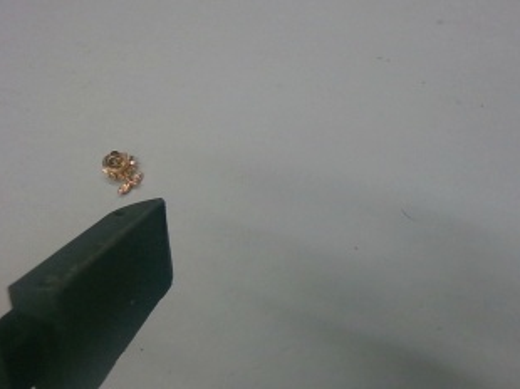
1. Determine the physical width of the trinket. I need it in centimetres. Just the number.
1.5
